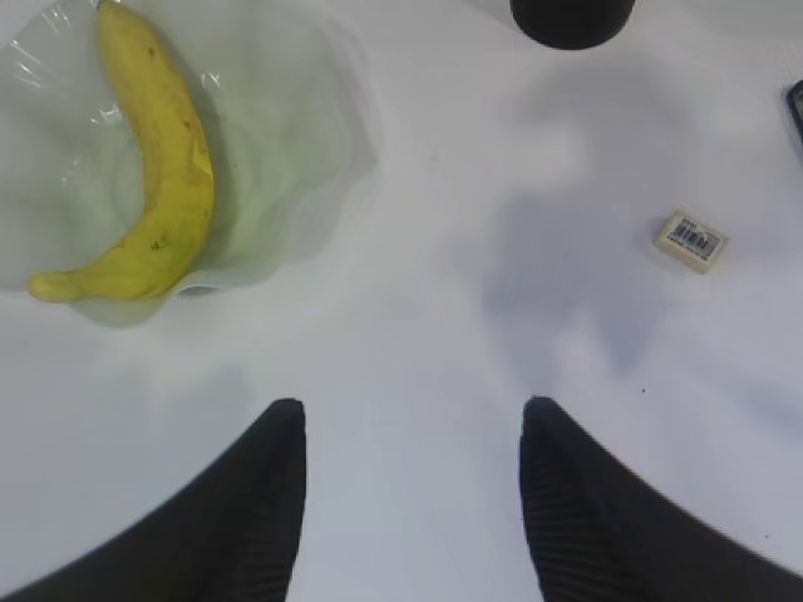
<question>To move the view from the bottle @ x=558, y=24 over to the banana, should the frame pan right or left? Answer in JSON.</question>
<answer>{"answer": "left"}</answer>
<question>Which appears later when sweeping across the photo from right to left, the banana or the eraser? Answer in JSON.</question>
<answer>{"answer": "the banana"}</answer>
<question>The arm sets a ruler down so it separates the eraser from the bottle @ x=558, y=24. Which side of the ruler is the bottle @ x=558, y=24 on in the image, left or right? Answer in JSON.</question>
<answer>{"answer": "left"}</answer>
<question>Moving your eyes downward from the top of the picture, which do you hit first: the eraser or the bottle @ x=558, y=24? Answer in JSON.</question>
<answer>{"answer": "the bottle"}</answer>
